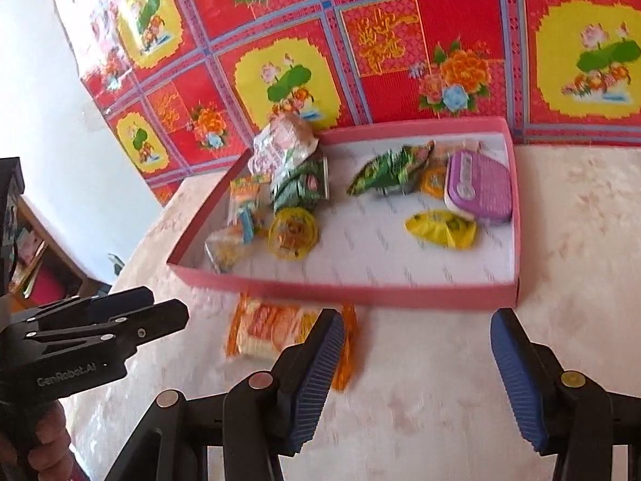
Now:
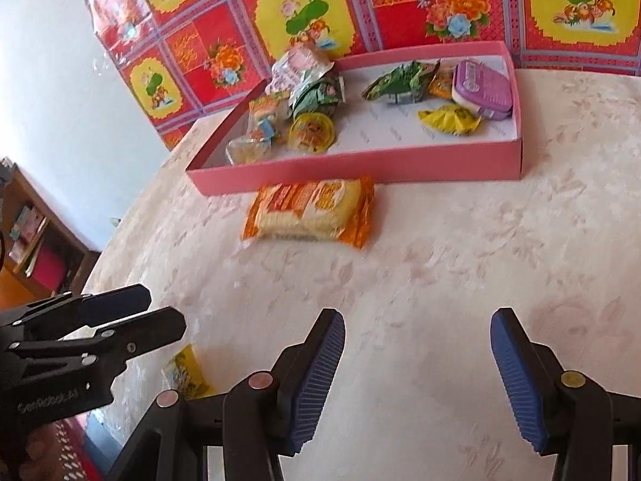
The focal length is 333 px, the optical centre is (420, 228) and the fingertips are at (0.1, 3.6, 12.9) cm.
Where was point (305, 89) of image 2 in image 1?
[285, 178]
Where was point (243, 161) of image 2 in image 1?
[223, 258]
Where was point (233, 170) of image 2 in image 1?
[211, 276]
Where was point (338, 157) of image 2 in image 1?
[317, 287]
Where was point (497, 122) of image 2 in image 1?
[494, 228]
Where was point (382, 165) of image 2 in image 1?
[365, 297]
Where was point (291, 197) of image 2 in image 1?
[270, 324]
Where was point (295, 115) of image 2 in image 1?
[275, 208]
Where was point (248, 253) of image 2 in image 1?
[232, 368]
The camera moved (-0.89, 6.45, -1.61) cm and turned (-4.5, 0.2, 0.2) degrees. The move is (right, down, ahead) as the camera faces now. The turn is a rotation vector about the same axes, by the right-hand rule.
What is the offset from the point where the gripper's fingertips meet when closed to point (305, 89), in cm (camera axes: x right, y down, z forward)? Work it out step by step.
In image 1: (285, 178)
Lens distortion: too large to triangulate
Estimated depth ≈ 26.9 cm
Right of the camera ≈ -10.4 cm
Down from the camera ≈ -12.6 cm
Offset = (right, down, depth) - fingertips = (-10.4, -12.6, 26.9) - (0.1, 3.6, 12.9) = (-10.5, -16.2, 14.0) cm
Between the fingers? no
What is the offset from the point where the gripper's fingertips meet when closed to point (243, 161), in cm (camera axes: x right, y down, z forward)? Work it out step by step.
In image 1: (223, 258)
Lens distortion: too large to triangulate
Estimated depth ≈ 25.5 cm
Right of the camera ≈ -15.3 cm
Down from the camera ≈ -5.8 cm
Offset = (right, down, depth) - fingertips = (-15.3, -5.8, 25.5) - (0.1, 3.6, 12.9) = (-15.4, -9.4, 12.6) cm
Between the fingers? no
